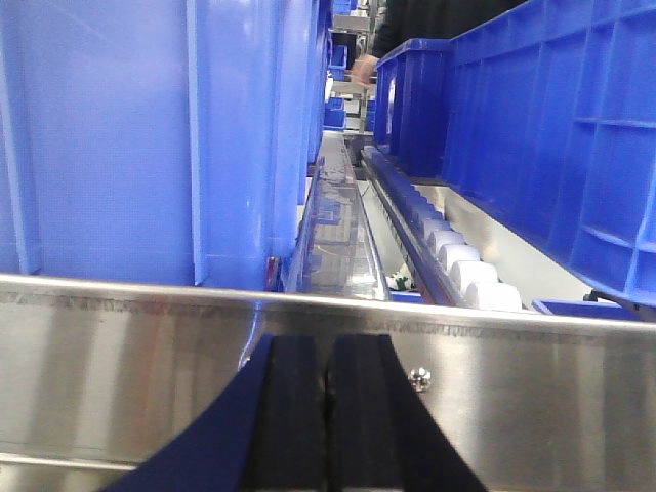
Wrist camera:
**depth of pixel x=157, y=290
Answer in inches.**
6.8

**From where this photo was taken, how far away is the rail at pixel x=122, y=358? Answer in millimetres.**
175

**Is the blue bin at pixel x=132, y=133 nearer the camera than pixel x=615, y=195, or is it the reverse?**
blue bin at pixel x=132, y=133

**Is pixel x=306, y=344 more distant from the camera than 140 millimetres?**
No

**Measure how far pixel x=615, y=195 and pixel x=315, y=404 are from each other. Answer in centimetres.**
22.6

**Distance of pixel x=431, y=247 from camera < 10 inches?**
No

